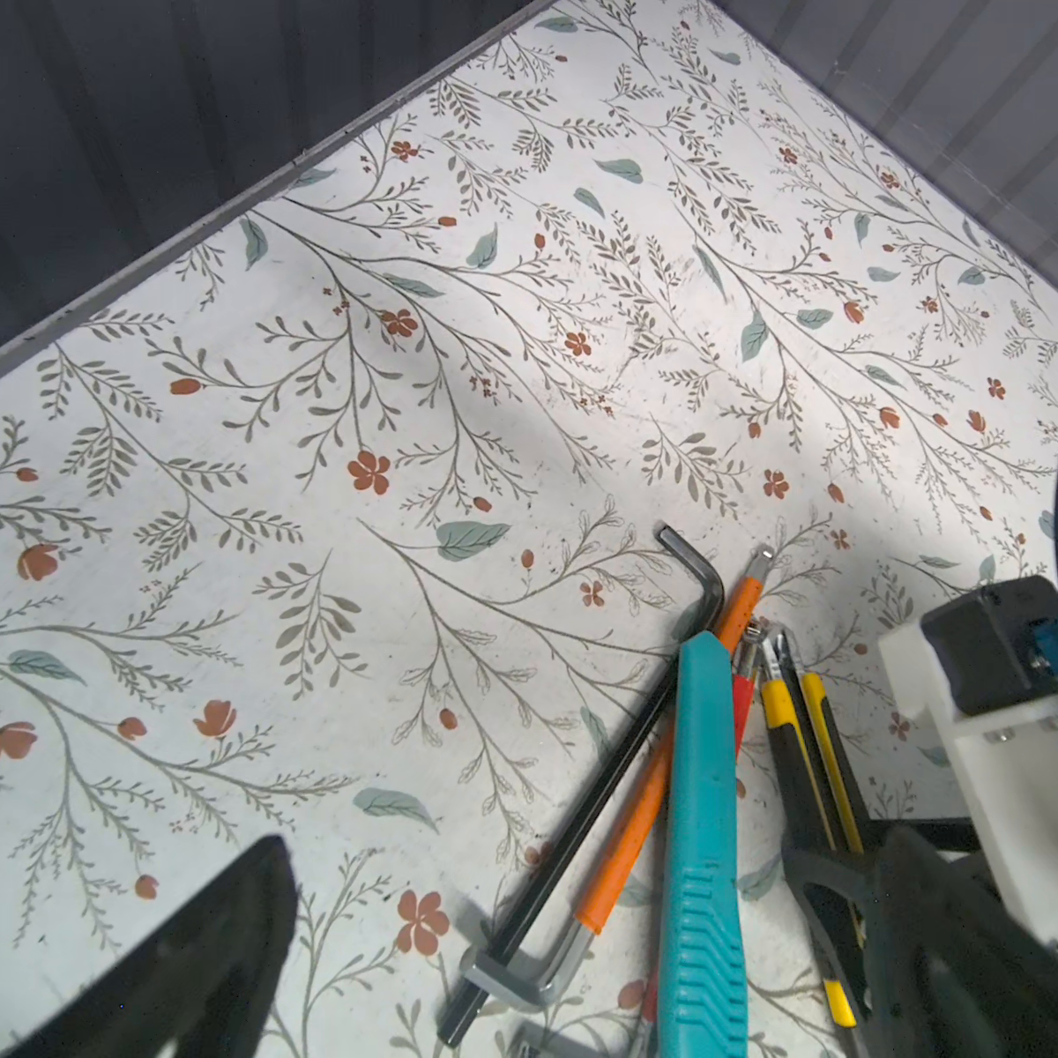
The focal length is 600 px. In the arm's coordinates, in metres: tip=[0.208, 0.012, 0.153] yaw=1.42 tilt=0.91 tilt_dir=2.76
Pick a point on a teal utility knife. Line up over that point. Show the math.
Teal utility knife: at (704, 982)
Going straight down, the gripper lands at: (466, 833)
Gap right in the image ≈ 0.083 m
Gap up in the image ≈ -0.045 m
Image right, in the arm's axes = (cos(yaw), sin(yaw)) = (cos(1.42), sin(1.42)) = (0.150, 0.989)
Image up, in the arm's axes = (-sin(yaw), cos(yaw)) = (-0.989, 0.150)
Move = gap right · image right + gap up · image up = 0.083 · (0.150, 0.989) + (-0.045) · (-0.989, 0.150) = (0.057, 0.075) m
Goal = tip + move = (0.208, 0.012) + (0.057, 0.075) = (0.265, 0.087) m
Distance to move = √(0.057² + 0.075²) = 0.094 m
Lined up before the move (within 0.02 m)? 0.094 ≥ 0.02, so no
